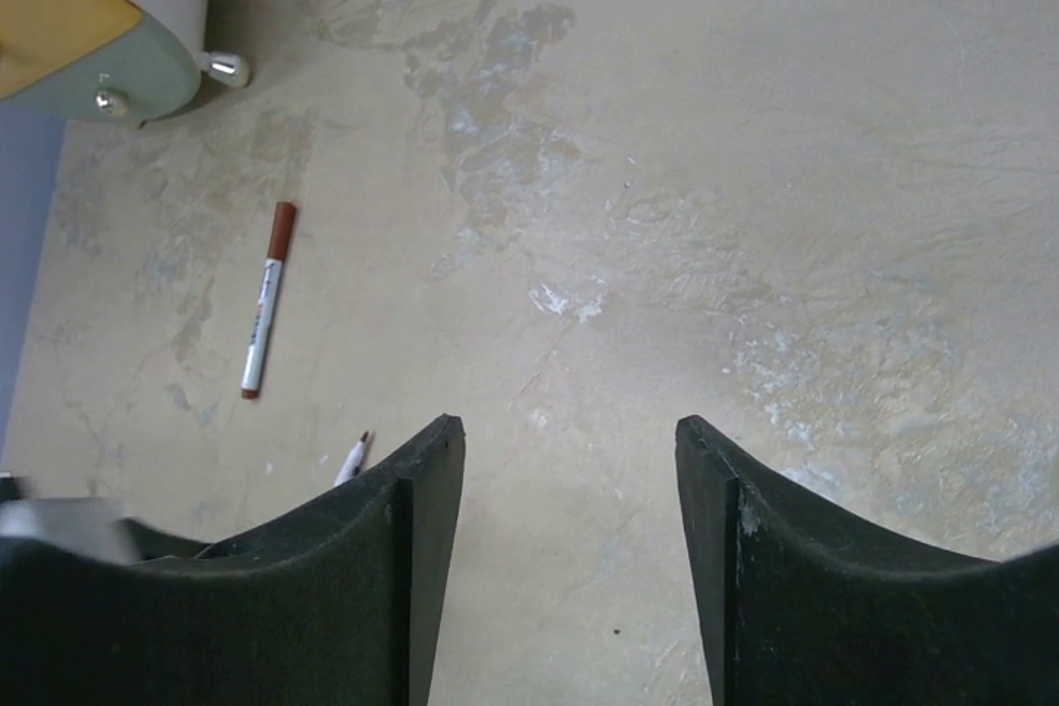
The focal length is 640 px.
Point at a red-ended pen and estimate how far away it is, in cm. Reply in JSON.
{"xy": [284, 219], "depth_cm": 44.7}
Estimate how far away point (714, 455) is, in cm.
11.4
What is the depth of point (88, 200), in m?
0.602
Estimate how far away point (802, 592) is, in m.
0.067
